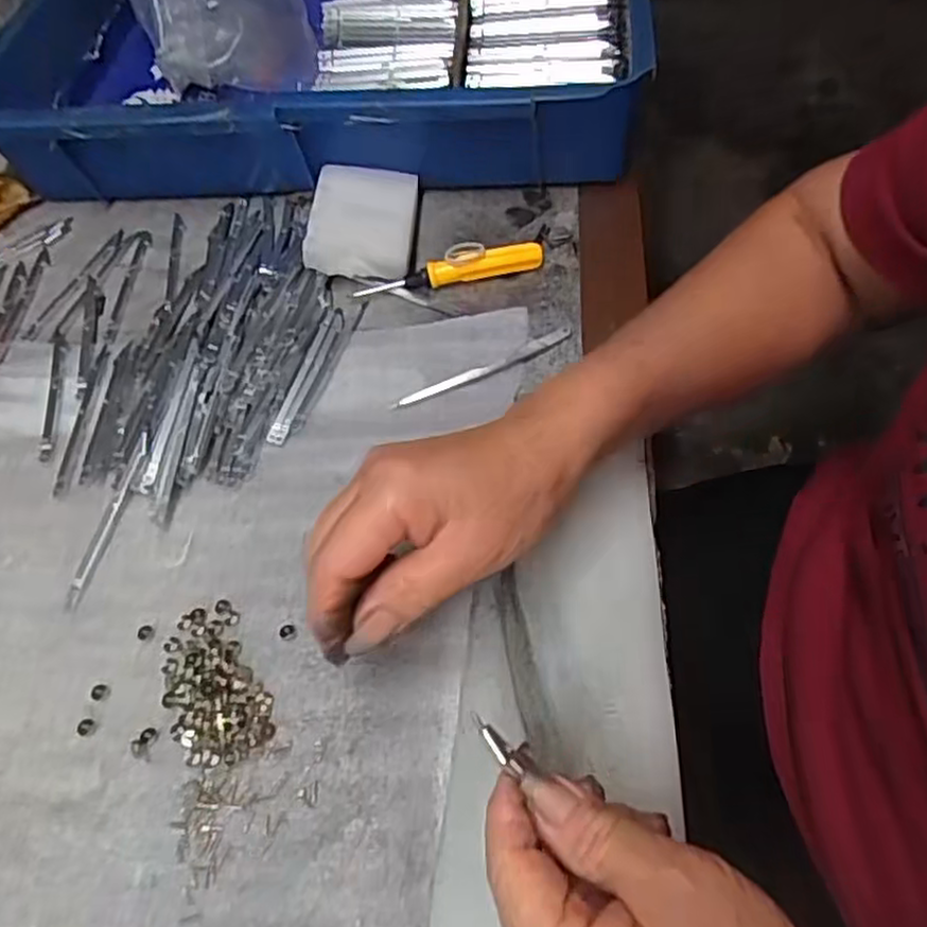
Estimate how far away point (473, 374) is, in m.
0.408
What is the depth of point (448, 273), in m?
0.436
